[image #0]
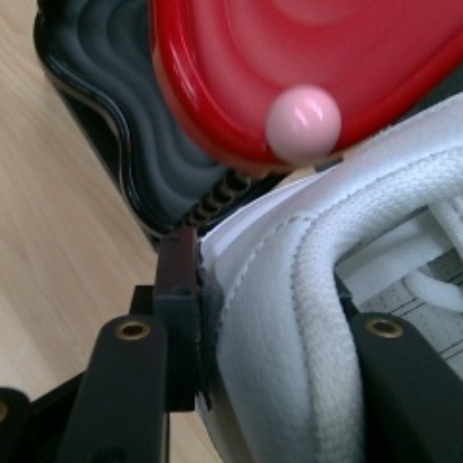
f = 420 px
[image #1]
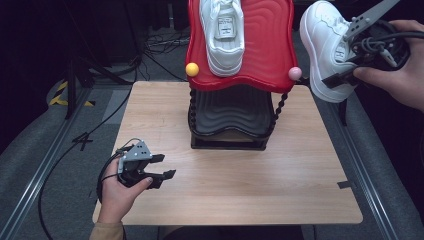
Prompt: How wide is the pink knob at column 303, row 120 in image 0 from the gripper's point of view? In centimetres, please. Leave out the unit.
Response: 3.0

